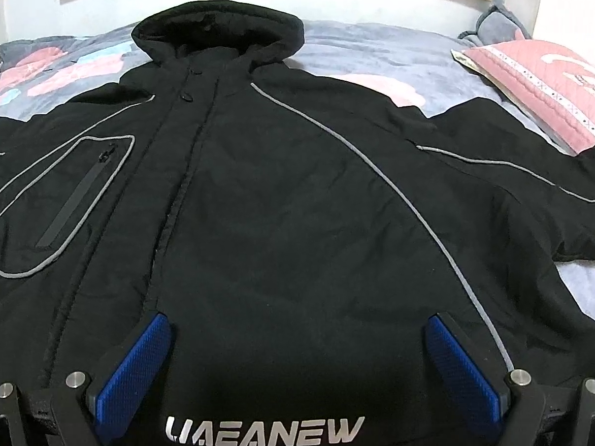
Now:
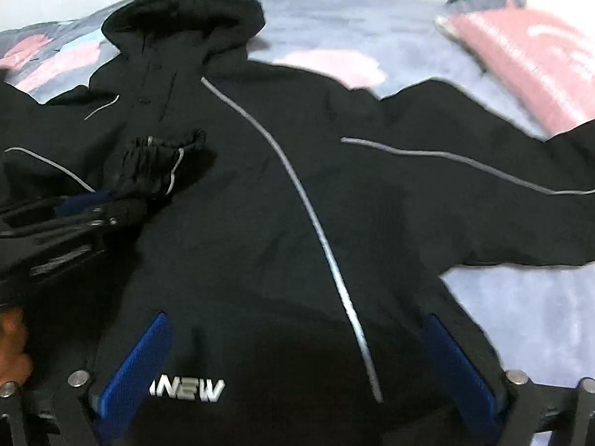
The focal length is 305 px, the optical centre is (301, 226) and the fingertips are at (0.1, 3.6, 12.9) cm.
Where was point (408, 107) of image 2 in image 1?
[461, 123]
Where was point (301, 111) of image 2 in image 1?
[365, 119]
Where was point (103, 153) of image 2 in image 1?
[142, 145]
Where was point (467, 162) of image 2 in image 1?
[526, 171]
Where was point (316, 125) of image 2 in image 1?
[385, 131]
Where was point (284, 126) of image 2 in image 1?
[352, 130]
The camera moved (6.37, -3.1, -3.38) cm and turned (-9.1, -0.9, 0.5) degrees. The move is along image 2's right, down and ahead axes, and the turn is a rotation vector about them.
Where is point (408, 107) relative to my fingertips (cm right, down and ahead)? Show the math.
Match in image 1: (461, 123)
Lens distortion: too large to triangulate
Depth by eye ≈ 28.5 cm
Right of the camera ≈ 11.1 cm
Down from the camera ≈ -12.4 cm
Offset = (right, down, depth) - fingertips = (11.1, -12.4, 28.5) - (0.1, 3.6, 12.9) = (11.0, -16.0, 15.6) cm
Is that point where the fingertips would close? no
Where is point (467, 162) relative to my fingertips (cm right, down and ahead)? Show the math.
Match in image 1: (526, 171)
Lens distortion: too large to triangulate
Depth by eye ≈ 24.6 cm
Right of the camera ≈ 15.3 cm
Down from the camera ≈ -5.9 cm
Offset = (right, down, depth) - fingertips = (15.3, -5.9, 24.6) - (0.1, 3.6, 12.9) = (15.2, -9.5, 11.7) cm
Is that point where the fingertips would close? no
